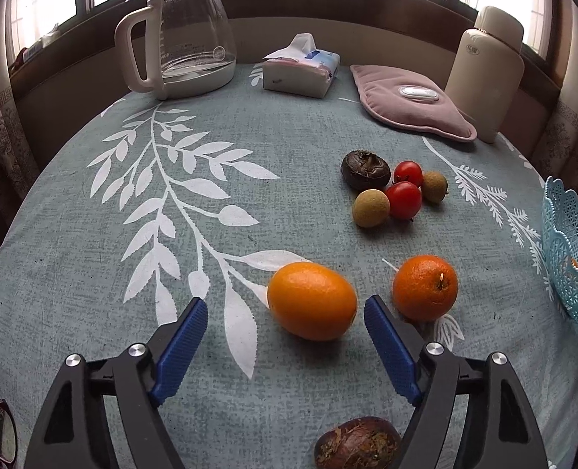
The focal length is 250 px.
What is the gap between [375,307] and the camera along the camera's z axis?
103 mm

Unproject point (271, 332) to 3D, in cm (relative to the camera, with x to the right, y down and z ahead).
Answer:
(-0.9, 5.3, 12.5)

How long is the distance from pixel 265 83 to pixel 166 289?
311 mm

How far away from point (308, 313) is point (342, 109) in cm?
26.5

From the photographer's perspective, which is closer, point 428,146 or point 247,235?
point 247,235

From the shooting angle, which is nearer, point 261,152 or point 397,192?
point 397,192

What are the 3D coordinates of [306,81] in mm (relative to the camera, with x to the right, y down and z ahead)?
(25, -208, 290)

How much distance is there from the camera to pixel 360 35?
398 mm

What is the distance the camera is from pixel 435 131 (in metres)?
0.248

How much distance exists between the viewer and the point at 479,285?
14.2 centimetres

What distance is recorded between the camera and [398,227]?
174 millimetres

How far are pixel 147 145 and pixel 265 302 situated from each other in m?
0.209

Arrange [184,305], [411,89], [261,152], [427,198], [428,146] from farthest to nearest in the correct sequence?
[411,89], [428,146], [261,152], [427,198], [184,305]

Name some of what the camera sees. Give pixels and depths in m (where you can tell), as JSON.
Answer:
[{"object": "tangerine", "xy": [425, 287], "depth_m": 0.113}, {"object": "brown fruit", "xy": [358, 453]}, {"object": "round tabletop", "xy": [88, 250], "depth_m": 0.142}, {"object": "blue basket", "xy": [569, 258]}, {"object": "glass kettle", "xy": [184, 37]}]

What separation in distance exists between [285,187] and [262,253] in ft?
0.205

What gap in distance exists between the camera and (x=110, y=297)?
12.5 cm

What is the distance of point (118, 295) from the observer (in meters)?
0.126

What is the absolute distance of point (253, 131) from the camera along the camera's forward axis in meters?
0.234
